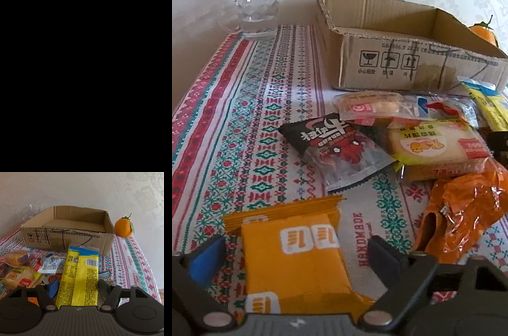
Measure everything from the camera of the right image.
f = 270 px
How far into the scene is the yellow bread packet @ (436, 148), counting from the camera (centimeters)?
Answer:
20.7cm
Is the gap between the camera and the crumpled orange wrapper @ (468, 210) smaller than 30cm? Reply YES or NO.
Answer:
YES
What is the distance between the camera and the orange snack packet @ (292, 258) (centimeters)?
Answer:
12.1cm
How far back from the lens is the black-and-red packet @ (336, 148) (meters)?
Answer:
0.199m
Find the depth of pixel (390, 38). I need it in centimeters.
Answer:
26.1cm
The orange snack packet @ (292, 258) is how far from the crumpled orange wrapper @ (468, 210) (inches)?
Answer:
5.1in
